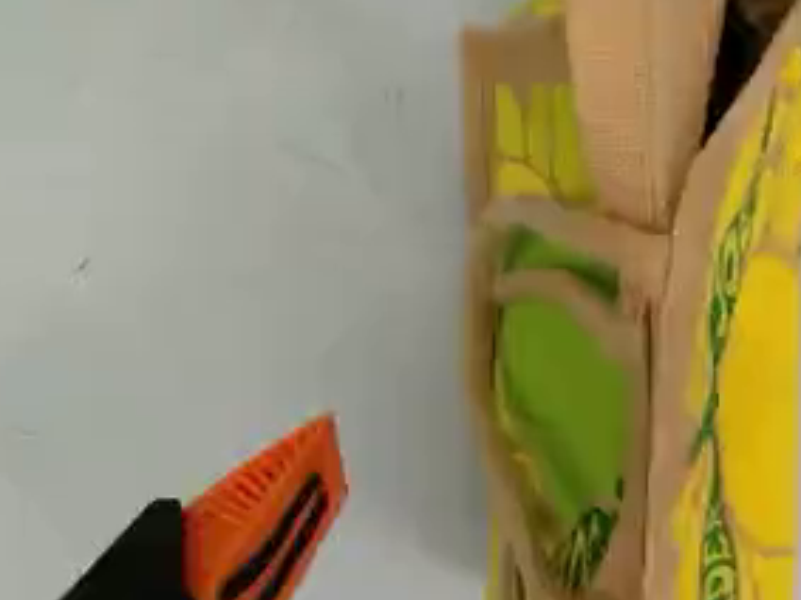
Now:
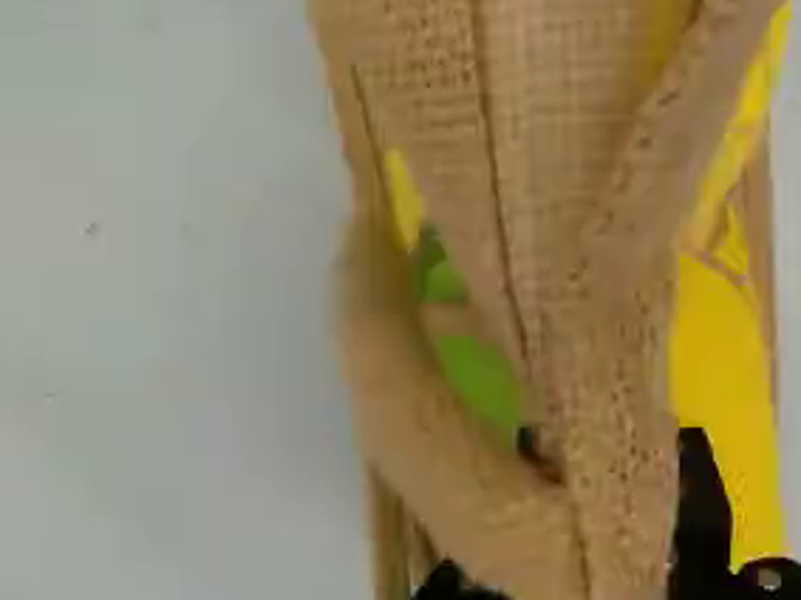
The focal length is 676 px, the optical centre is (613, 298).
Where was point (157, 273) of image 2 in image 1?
[142, 313]
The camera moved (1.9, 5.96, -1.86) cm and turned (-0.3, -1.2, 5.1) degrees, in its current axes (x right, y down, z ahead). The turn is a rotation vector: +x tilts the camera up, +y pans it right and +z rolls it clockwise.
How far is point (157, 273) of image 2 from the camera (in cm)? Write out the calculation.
Match in image 1: (142, 313)
Lens distortion: small
With the camera's turn undone = (142, 313) rotated by (0.3, 1.2, -5.1) degrees = (166, 350)
Parallax in y = 350 − 273 = 77 px
Pixels from centre = 350 − 298 = 52 px
Depth = (focal length × move down − pixels from centre × move ahead) / parallax = (676 × 5.96 − 52 × (-1.86)) / 77 = (4028.96 − (-96.72)) / 77 = 4125.68 / 77 = 53.6 cm
